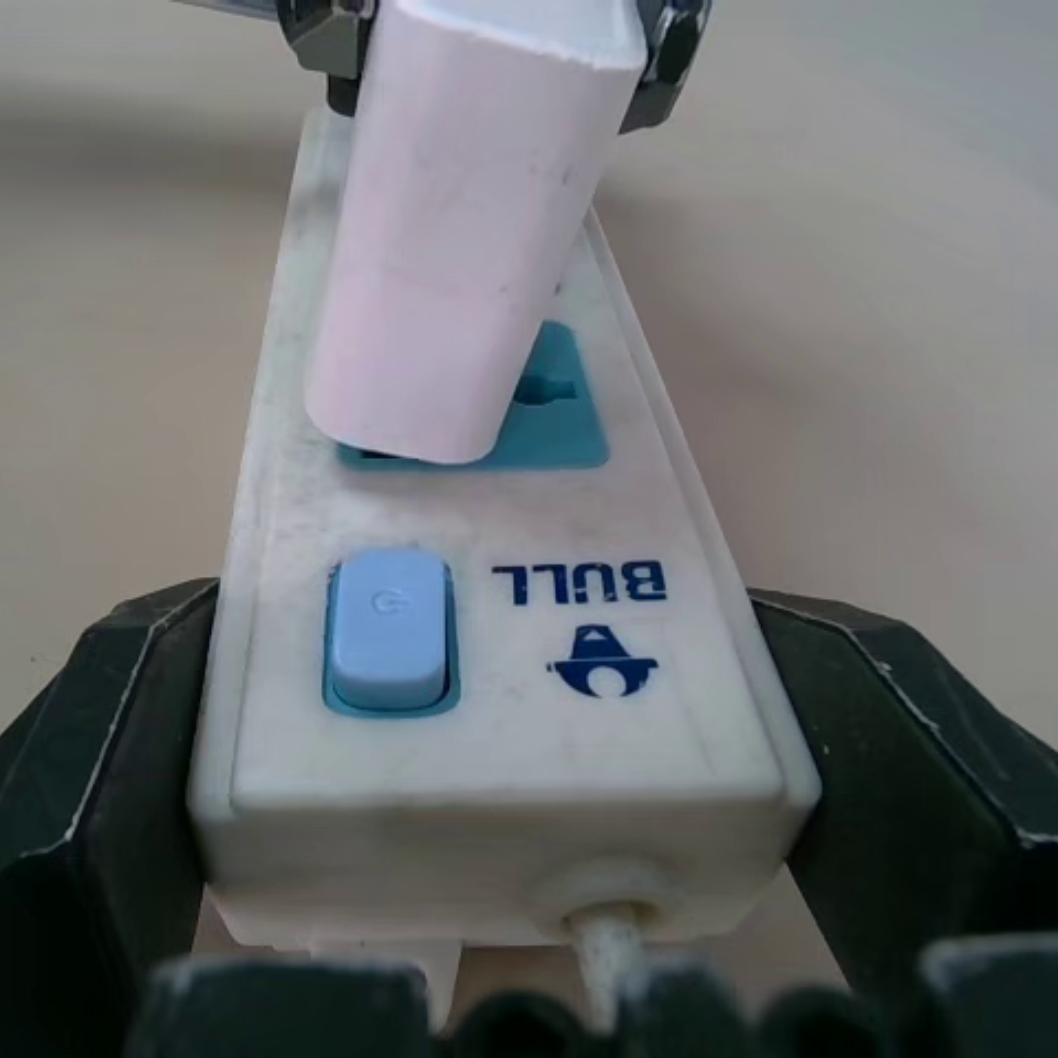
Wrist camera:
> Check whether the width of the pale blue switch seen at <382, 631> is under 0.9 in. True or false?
true
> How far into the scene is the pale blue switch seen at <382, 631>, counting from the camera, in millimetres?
80
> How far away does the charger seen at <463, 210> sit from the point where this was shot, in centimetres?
7.4
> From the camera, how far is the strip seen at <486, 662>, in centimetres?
8.3
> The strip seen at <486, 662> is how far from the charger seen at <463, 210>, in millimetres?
41
